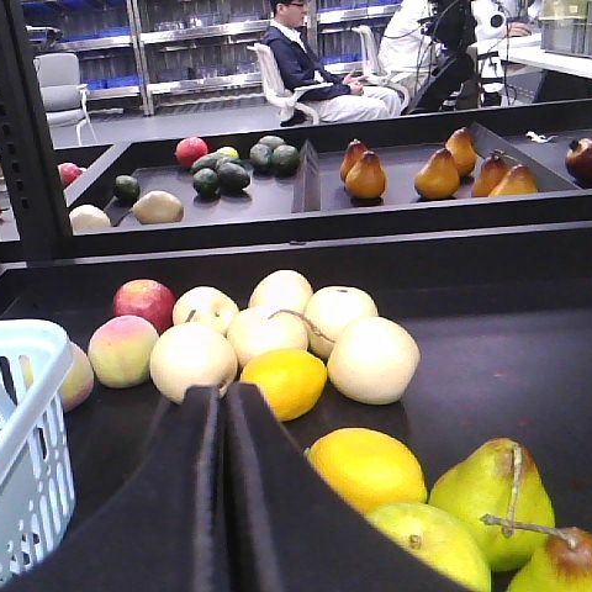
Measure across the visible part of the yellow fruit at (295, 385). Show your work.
Actual size: about 6.4 cm
Opposite edges: (265, 353), (313, 404)
Size in pixels = sqrt((313 - 265)^2 + (404 - 353)^2) = 70 px
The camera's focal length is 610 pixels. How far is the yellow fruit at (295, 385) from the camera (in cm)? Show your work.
Depth = focal length * actual size / size in pixels = 610 * 6.4 / 70 = 55.8 cm
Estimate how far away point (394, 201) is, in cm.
112.0
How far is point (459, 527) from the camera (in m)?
0.353
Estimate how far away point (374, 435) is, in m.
0.450
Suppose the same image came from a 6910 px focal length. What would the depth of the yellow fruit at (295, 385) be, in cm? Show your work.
Depth = focal length * actual size / size in pixels = 6910 * 6.4 / 70 = 631.8 cm
